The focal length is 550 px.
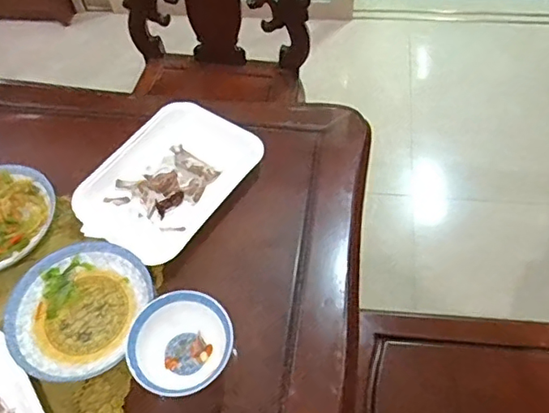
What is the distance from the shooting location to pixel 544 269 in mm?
1668

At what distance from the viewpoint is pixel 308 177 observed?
0.806m

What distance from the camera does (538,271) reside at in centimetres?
166.6

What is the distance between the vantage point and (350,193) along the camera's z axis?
2.527 ft

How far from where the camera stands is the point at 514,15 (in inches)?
88.07

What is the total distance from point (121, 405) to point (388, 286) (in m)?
1.014

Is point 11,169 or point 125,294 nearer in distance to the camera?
point 125,294

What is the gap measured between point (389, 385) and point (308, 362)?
326mm

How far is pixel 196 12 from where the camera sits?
1374 mm

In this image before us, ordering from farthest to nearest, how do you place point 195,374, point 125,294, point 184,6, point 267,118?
point 184,6
point 267,118
point 125,294
point 195,374

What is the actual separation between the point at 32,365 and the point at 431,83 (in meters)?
1.783

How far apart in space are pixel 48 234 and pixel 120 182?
0.125 meters

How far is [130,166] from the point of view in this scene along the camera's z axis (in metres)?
0.795

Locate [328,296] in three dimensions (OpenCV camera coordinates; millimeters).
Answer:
(66, 111, 677)

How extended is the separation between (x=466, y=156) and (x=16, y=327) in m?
1.743

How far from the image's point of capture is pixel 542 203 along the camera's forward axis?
5.622 ft

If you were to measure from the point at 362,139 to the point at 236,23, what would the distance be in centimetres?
69.3

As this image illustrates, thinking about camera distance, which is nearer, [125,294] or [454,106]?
[125,294]

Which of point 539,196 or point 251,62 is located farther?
point 539,196

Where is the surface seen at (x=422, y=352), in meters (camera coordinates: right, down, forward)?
(0.253, 0.251, 0.945)

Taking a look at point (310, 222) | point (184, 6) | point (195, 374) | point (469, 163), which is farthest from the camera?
point (469, 163)

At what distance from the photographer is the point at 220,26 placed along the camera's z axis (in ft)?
4.554

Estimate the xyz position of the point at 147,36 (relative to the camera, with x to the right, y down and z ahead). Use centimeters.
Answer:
(-33.7, -45.1, 143.5)
